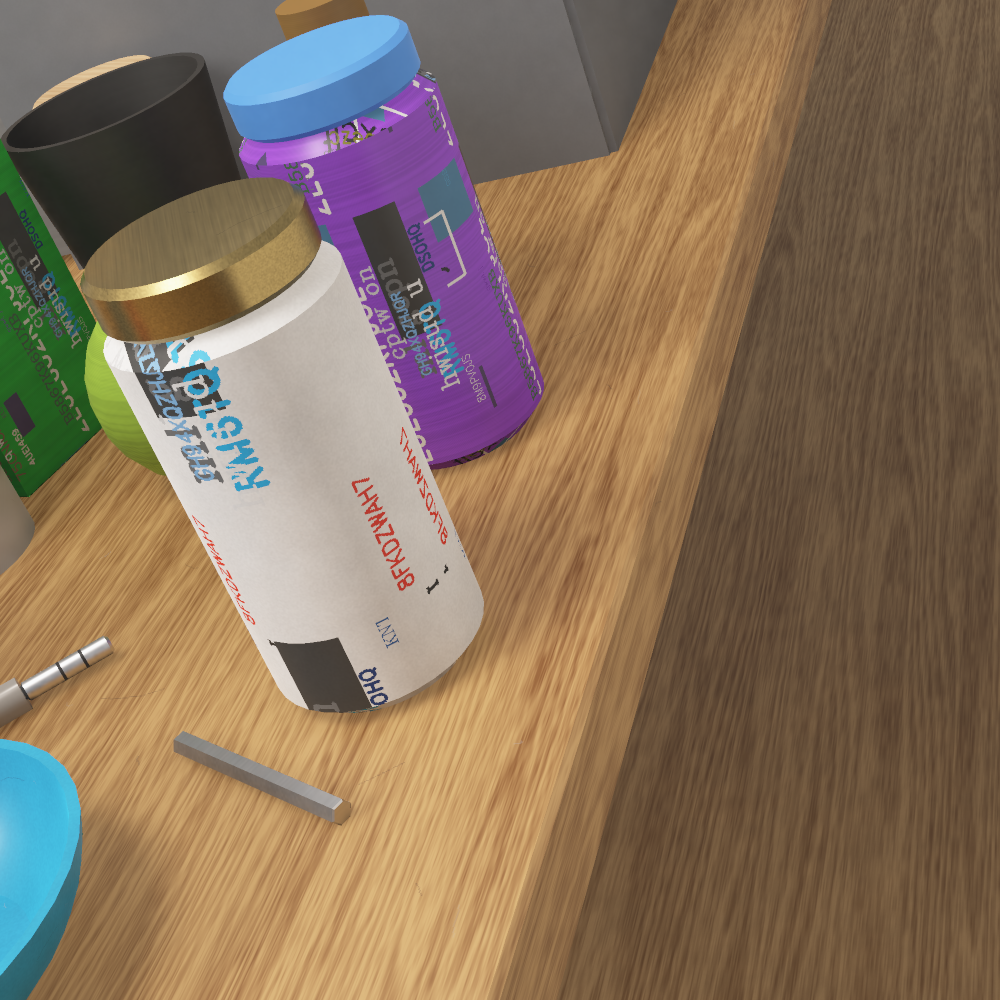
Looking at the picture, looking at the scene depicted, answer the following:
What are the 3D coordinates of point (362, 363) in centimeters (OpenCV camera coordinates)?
(-3.4, -3.4, 38.5)

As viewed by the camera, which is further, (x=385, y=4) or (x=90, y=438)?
(x=385, y=4)

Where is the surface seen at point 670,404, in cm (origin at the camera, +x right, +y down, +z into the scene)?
(5.5, -3.1, 50.9)

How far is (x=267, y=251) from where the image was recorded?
0.36 m

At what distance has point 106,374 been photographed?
52.9cm

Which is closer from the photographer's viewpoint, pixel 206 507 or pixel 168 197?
pixel 206 507

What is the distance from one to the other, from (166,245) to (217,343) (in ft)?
0.10

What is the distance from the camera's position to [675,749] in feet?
4.84

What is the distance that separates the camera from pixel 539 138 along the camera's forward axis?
0.70 meters

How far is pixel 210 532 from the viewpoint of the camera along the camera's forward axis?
0.40m

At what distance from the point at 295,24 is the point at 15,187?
0.460 ft

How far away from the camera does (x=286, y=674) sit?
0.42 metres

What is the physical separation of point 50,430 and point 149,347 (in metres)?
0.26

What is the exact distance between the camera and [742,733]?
1463 millimetres

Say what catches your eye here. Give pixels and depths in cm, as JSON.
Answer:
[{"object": "jar", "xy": [396, 223], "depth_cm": 46.9}]

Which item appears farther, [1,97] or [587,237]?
[1,97]

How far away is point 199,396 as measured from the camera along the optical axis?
0.37 m

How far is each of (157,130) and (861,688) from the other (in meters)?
1.04
